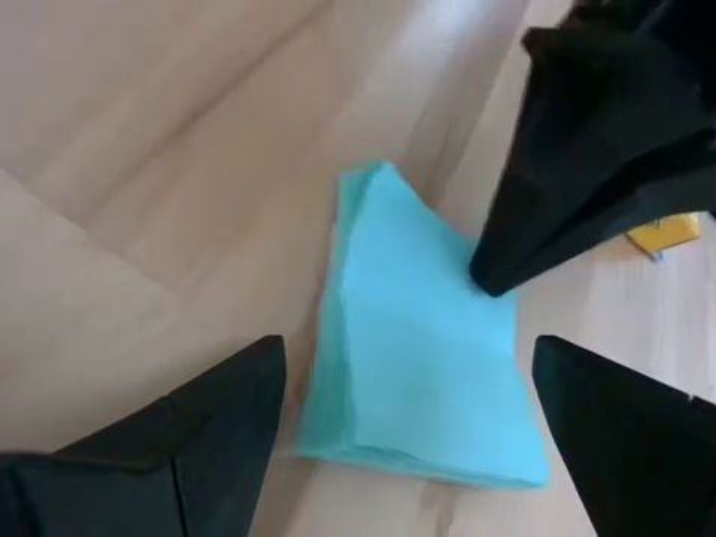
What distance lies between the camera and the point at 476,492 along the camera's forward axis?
145 millimetres

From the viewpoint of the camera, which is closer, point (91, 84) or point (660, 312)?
point (91, 84)

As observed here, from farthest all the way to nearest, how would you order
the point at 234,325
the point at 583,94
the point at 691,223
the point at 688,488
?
the point at 691,223
the point at 583,94
the point at 234,325
the point at 688,488

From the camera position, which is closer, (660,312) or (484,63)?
(484,63)

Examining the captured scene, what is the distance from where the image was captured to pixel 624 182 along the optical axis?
0.474 feet

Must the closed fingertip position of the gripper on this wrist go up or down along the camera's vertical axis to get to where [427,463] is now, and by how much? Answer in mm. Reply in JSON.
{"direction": "down", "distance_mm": 33}

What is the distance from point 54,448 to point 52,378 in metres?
0.012

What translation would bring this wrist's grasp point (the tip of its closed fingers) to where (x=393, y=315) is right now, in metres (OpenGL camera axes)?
(-0.002, 0.006, -0.026)

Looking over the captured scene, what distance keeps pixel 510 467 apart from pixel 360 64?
0.139 m

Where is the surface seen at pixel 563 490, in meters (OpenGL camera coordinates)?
(0.074, -0.080, -0.173)

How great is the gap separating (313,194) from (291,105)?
2.7cm

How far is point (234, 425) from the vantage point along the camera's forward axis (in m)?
0.077

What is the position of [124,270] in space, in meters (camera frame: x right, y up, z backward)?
(-0.047, 0.000, -0.098)

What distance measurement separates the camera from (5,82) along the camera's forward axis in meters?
0.093

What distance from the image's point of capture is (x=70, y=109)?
0.326ft

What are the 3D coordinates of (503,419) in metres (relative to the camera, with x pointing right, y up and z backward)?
(0.046, -0.048, -0.152)

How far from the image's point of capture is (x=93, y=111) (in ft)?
0.335

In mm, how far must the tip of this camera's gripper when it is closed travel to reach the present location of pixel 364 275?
31

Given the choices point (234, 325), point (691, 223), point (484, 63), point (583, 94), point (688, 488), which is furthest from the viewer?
point (691, 223)

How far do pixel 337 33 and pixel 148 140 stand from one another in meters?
0.081

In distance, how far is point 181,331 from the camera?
0.102 meters

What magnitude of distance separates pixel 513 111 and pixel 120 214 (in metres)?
0.185

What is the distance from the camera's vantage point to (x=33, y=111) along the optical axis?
95 millimetres

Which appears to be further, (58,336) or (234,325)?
(234,325)

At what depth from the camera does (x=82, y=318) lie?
0.091 metres

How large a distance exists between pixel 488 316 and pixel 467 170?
5.9 centimetres

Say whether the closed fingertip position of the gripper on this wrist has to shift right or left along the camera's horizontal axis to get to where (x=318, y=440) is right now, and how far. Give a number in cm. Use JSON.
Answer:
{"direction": "left", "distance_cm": 2.1}
